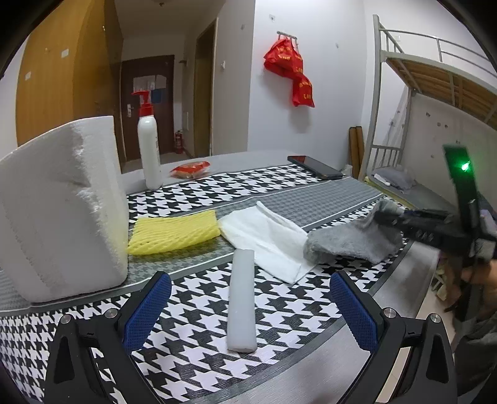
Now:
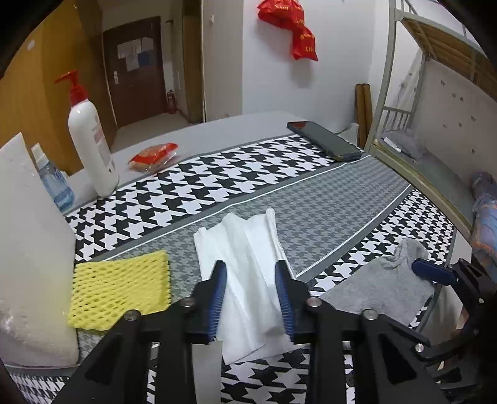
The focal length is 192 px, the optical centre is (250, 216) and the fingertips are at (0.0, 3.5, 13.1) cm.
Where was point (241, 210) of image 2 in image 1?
[260, 199]
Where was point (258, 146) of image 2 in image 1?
[267, 170]
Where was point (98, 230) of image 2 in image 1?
[151, 207]
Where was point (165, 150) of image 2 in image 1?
[201, 165]
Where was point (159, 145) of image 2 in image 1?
[196, 162]
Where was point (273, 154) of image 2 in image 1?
[278, 174]
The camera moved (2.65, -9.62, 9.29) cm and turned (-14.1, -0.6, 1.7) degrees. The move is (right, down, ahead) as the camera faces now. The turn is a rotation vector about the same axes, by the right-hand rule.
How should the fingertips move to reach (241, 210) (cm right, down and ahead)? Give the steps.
Match in image 1: (260, 199)
Lens distortion: small
With the camera's turn undone = (260, 199) rotated by (14.1, 0.6, -1.7) degrees = (261, 149)
Shift in y = 149 - 210 = -61 px
Pixels from centre = 149 - 216 = -67 px
Depth = (focal length * move down - pixels from centre * move ahead) / shift = (192 * (-9.62) - (-67) * 9.29) / (-61) = (-1847.04 - (-622.43)) / (-61) = -1224.61 / (-61) = 20.1 cm
Right of the camera = (x - centre x) * depth / focal length = (241 - 250) * 20.1 / 192 = -0.9 cm
Down from the camera = (y - centre y) * depth / focal length = (210 - 216) * 20.1 / 192 = -0.6 cm
From the fingertips = (right, down, depth) - fingertips = (-0.9, -0.6, 20.1) - (0.0, 3.5, 13.1) = (-0.9, -4.1, 7.0) cm
Would the fingertips close on that exact spot? no
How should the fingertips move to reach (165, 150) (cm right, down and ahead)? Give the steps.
Match in image 1: (201, 165)
Lens distortion: too large to triangulate
Depth ≈ 25.7 cm
Right of the camera ≈ -12.9 cm
Down from the camera ≈ -9.9 cm
From the fingertips = (right, down, depth) - fingertips = (-12.9, -9.9, 25.7) - (0.0, 3.5, 13.1) = (-12.9, -13.4, 12.6) cm
Would the fingertips close on that exact spot? no
